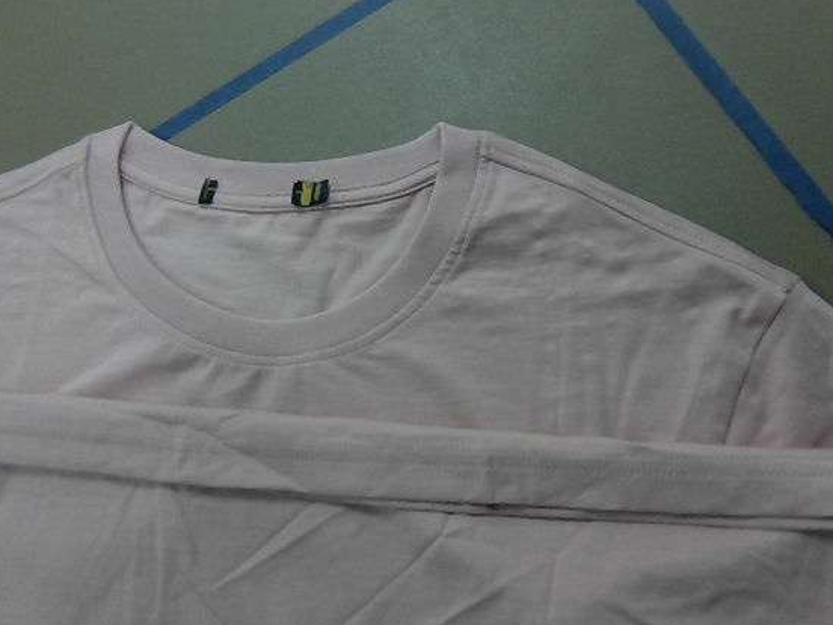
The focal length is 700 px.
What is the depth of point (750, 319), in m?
0.262
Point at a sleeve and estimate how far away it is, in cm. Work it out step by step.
Position in the image: (818, 390)
Endpoints: (816, 447), (821, 298)
Apparent size = √((821 - 816)² + (447 - 298)²) = 149 px
Actual size ≈ 5.5 cm
Depth = focal length · actual size / apparent size = 700 · 5.5 / 149 = 25.8 cm
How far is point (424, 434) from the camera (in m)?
0.281
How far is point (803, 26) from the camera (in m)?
0.285
